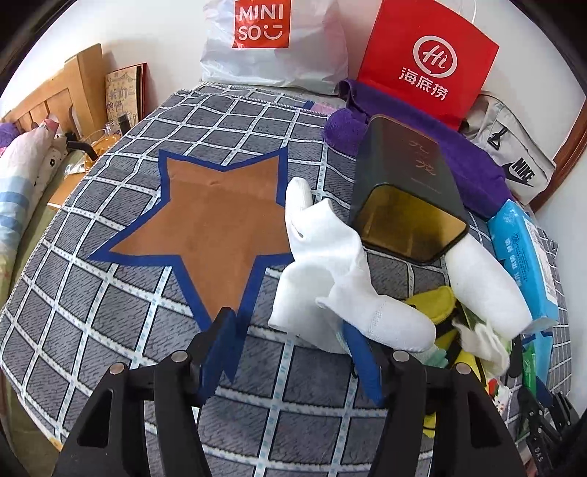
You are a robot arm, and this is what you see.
**Question:** In this picture, how far from the camera is the point at (148,94)?
**Answer:** 44.1 centimetres

**Question:** What's the range from the camera to the point at (172,399)?
**Answer:** 5.1 centimetres

**Question:** Which has more distance from the camera: the point at (245,168) or the point at (323,343)?
**Answer:** the point at (245,168)

**Question:** Given the point at (418,147) and the point at (186,123), return the one closer to the camera.
**Answer:** the point at (418,147)

**Question:** Say the depth of the point at (253,184).
**Answer:** 17.6 centimetres

**Question:** Quick check: how far is the point at (245,168) from the point at (186,123)?
**Answer:** 11.9 centimetres

